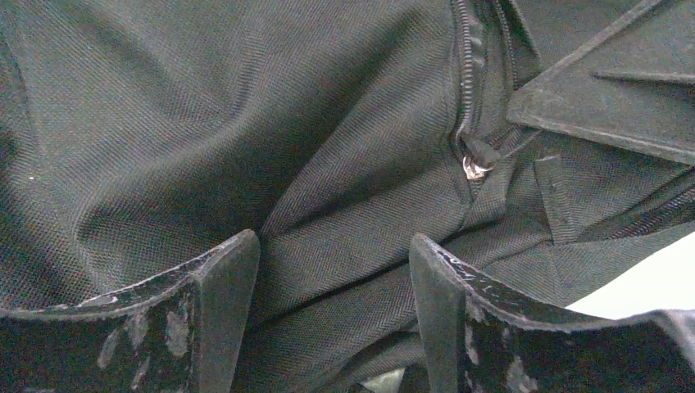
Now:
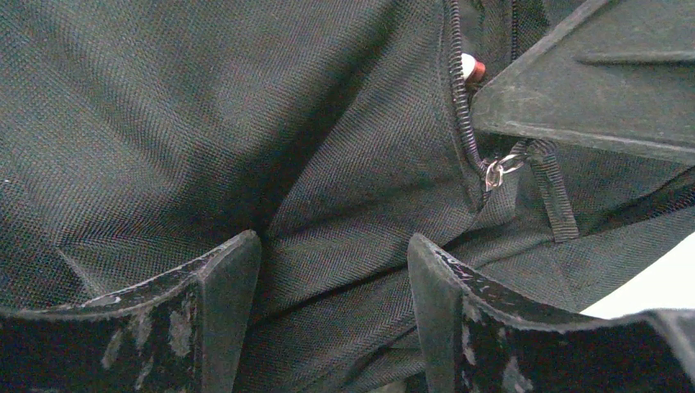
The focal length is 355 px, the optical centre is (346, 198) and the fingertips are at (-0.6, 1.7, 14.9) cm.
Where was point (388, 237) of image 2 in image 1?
[387, 236]
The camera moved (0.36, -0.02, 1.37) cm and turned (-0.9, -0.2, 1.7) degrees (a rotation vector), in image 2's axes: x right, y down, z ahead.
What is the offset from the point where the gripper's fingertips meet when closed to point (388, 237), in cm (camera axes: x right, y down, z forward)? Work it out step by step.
Same point in image 1: (387, 236)
Lens distortion: small
Without the rotation = (387, 236) rotated by (0.9, 0.2, -1.7) degrees = (389, 229)
Parallax in y = 229 - 237 = -8 px, too small to triangulate
Estimated depth ≈ 13.8 cm
Right of the camera = (x - centre x) × depth / focal length = (388 - 346) × 13.8 / 355 = 1.6 cm
Down from the camera = (y - centre y) × depth / focal length = (237 - 198) × 13.8 / 355 = 1.5 cm
From the fingertips = (right, down, depth) - fingertips = (1.6, 1.5, 13.8) - (-0.6, 1.7, 14.9) = (2.2, -0.2, -1.1) cm
Would the fingertips close on that exact spot? maybe
